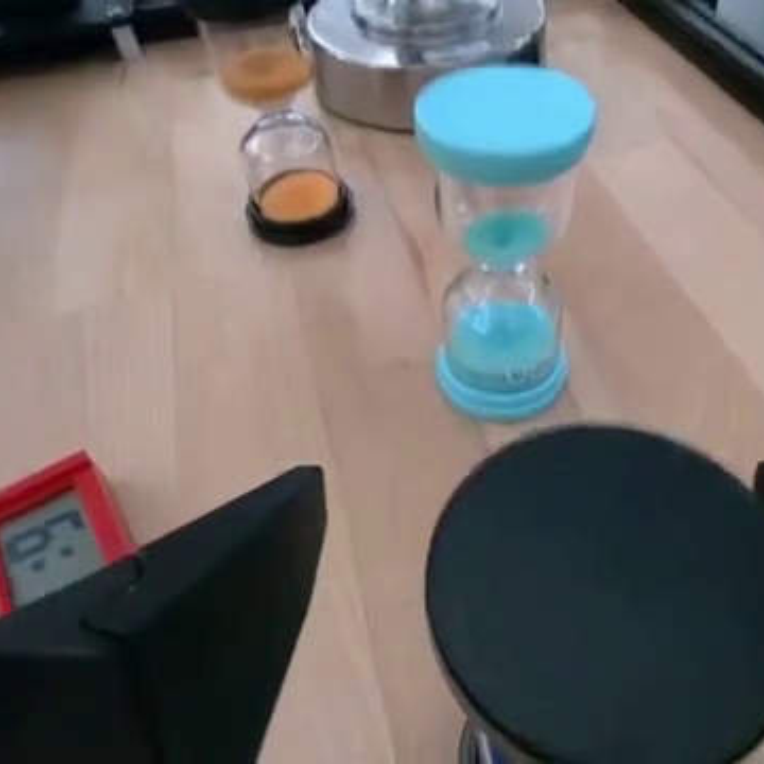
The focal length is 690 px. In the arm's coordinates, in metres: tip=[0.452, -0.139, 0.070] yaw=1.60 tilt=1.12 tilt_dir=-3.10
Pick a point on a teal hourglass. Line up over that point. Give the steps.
Teal hourglass: at (501, 234)
Spot straight below the gripper: (550, 496)
Gap right in the picture ≈ -0.006 m
Gap up in the picture ≈ 0.094 m
Picture right, in the arm's axes = (cos(yaw), sin(yaw)) = (cos(1.60), sin(1.60)) = (-0.029, 1.000)
Picture up, in the arm's axes = (-sin(yaw), cos(yaw)) = (-1.000, -0.029)
Move = gap right × picture right + gap up × picture up = -0.006 × (-0.029, 1.000) + 0.094 × (-1.000, -0.029) = (-0.094, -0.009) m
New position = tip + move = (0.452, -0.139) + (-0.094, -0.009) = (0.358, -0.148) m
Distance to move = √((-0.094)² + (-0.009)²) = 0.094 m
Already lined up (within 0.02 m)? 0.094 ≥ 0.02, so no
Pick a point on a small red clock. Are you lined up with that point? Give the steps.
Small red clock: at (37, 533)
Spot straight below the gripper: (550, 496)
Gap right in the picture ≈ -0.135 m
Gap up in the picture ≈ 0.037 m (as if seen from straight overhead; perspective puts the point's pixel below the landing spot)
Picture right, in the arm's axes = (cos(yaw), sin(yaw)) = (cos(1.60), sin(1.60)) = (-0.029, 1.000)
Picture up, in the arm's axes = (-sin(yaw), cos(yaw)) = (-1.000, -0.029)
Move = gap right × picture right + gap up × picture up = -0.135 × (-0.029, 1.000) + 0.037 × (-1.000, -0.029) = (-0.033, -0.136) m
New position = tip + move = (0.452, -0.139) + (-0.033, -0.136) = (0.419, -0.275) m
Distance to move = √((-0.033)² + (-0.136)²) = 0.140 m
Lined up (within 0.02 m)? 0.140 ≥ 0.02, so no
